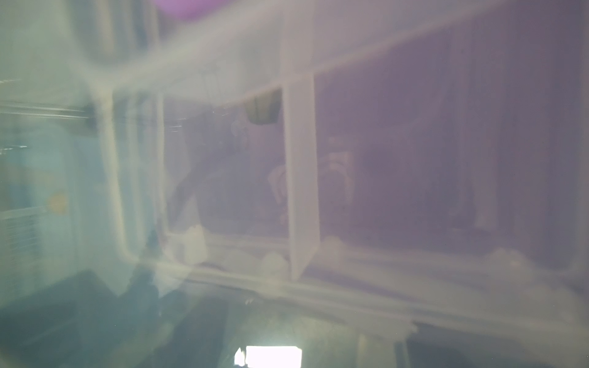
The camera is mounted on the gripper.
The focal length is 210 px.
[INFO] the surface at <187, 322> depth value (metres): 0.109
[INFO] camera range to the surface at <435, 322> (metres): 0.109
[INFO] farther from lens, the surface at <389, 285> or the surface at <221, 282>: surface at <221, 282>
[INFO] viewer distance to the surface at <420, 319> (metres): 0.112
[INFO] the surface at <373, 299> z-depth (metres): 0.115
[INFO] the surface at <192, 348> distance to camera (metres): 0.065
